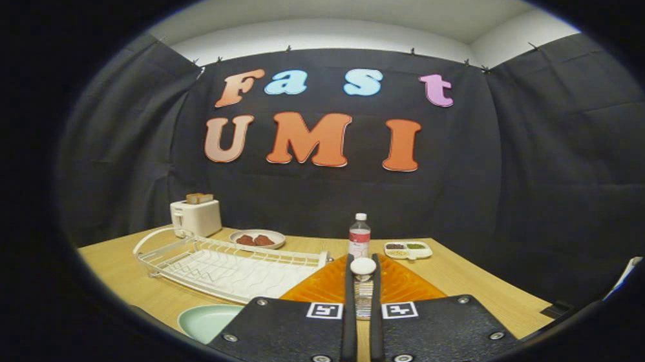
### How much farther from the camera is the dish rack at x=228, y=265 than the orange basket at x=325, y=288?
15.5in

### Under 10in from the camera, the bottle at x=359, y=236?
no

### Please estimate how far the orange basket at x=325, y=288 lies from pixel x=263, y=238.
28.5in

